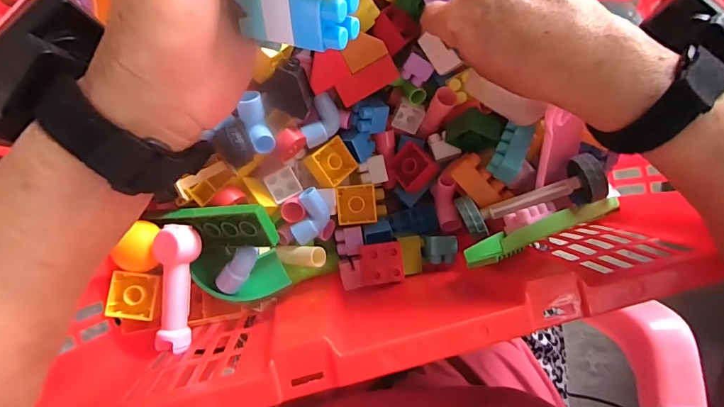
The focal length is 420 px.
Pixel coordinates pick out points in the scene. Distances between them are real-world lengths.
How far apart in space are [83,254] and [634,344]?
47.0 cm

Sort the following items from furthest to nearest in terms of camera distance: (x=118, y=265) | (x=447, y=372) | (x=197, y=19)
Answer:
1. (x=447, y=372)
2. (x=118, y=265)
3. (x=197, y=19)

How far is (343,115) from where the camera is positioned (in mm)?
342

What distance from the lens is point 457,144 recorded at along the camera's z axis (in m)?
0.346

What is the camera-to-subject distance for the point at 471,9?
242 millimetres

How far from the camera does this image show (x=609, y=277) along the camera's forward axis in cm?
26.3

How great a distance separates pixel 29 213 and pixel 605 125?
0.904ft

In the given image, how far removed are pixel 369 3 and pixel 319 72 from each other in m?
0.064

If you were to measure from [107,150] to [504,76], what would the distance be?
0.209 metres

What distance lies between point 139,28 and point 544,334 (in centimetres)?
47.2

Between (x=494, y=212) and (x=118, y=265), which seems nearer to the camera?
(x=118, y=265)

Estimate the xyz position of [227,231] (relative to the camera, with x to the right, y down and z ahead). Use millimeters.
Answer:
(-95, 20, 296)

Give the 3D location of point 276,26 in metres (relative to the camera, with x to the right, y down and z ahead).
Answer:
(-0.038, -0.080, 0.188)

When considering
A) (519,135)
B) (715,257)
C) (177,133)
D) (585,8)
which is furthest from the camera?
(519,135)

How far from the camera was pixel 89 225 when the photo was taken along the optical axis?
184 mm

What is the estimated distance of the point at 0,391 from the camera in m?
0.179

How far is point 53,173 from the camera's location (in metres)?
0.166

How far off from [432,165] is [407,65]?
0.085 metres

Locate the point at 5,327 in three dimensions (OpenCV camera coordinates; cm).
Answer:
(-14.9, 5.2, 17.4)

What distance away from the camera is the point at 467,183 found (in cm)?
33.8

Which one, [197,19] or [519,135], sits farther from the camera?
[519,135]

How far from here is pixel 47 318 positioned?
0.624 ft

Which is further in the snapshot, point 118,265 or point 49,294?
point 118,265
